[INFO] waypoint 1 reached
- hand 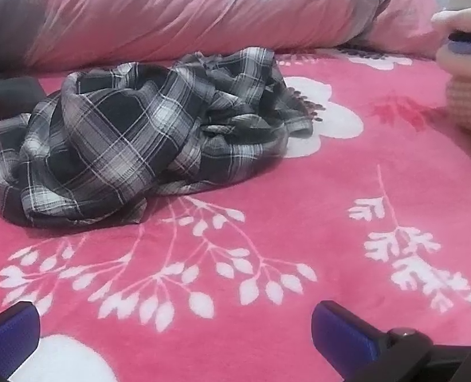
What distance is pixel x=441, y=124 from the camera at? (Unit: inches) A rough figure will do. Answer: 22
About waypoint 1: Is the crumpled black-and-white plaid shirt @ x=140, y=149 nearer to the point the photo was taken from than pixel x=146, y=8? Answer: yes
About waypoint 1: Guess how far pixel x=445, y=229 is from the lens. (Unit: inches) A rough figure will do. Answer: 14
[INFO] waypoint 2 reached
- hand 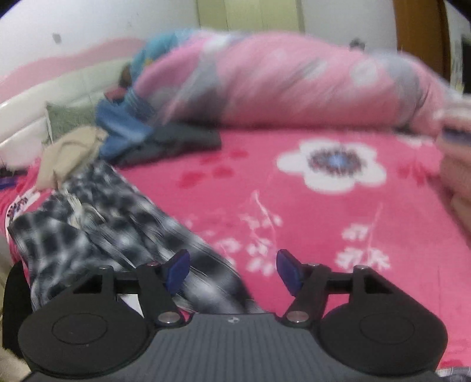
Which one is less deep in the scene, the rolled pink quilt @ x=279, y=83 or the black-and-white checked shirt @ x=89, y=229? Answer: black-and-white checked shirt
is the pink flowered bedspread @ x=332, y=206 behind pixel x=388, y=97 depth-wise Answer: no
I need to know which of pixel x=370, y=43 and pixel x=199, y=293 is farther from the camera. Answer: pixel x=370, y=43
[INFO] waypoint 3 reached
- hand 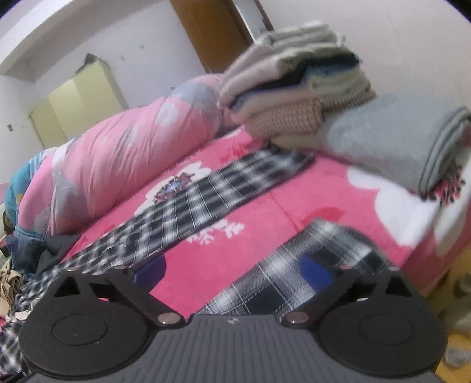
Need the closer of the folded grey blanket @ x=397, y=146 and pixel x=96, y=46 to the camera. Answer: folded grey blanket @ x=397, y=146
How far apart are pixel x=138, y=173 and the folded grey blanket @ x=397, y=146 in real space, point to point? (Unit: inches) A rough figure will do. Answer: 28
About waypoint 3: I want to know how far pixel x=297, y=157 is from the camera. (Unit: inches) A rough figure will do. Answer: 16
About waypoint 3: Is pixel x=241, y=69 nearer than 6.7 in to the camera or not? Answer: no
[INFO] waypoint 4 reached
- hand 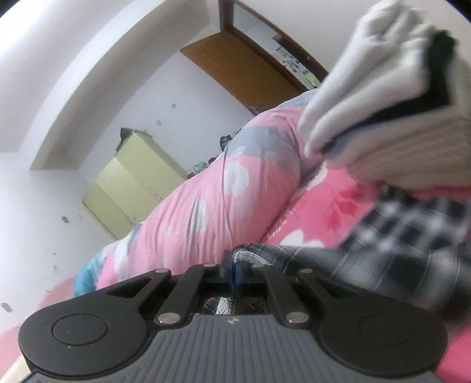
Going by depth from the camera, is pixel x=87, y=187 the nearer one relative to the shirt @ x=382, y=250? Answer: no
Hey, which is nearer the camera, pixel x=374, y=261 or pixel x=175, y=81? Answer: pixel x=374, y=261
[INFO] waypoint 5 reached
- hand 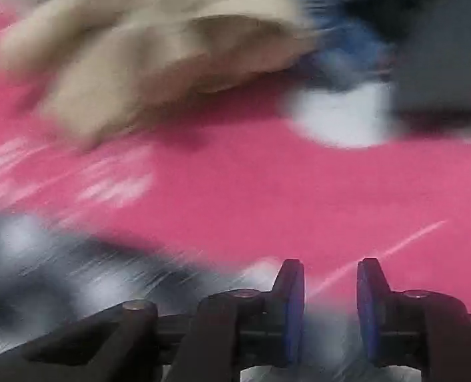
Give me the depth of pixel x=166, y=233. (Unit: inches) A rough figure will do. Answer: 10
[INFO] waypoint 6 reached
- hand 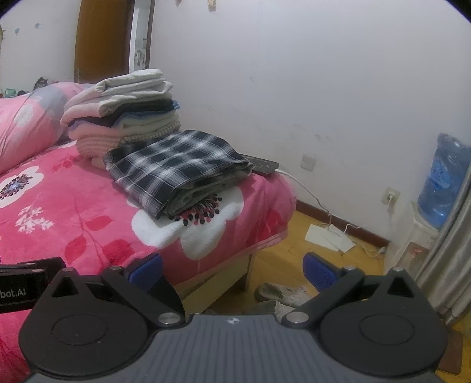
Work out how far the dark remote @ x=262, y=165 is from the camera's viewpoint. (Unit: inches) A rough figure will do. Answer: 21
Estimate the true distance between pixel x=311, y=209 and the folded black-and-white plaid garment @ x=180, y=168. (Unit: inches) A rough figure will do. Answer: 42
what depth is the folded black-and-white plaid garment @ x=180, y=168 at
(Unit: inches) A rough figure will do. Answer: 15
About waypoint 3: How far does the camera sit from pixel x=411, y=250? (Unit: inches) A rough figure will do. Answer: 6
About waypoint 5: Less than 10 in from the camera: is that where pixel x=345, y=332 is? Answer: yes
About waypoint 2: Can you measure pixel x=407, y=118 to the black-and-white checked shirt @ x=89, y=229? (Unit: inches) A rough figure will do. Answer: 35
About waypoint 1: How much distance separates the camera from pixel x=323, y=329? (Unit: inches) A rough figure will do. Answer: 5
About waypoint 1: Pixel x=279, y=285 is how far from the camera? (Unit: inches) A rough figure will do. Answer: 11
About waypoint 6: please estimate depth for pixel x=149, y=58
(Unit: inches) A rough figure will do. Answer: 68
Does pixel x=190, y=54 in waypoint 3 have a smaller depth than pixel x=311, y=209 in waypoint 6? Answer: no
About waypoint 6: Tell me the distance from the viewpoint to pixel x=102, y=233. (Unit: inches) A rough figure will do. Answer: 12
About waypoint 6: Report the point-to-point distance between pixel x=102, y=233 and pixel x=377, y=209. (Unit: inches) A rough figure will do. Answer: 48
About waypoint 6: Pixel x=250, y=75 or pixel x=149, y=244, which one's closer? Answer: pixel x=149, y=244
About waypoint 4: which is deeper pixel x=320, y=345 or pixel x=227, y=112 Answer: pixel x=227, y=112
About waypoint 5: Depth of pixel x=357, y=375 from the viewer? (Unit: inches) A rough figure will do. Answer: 6
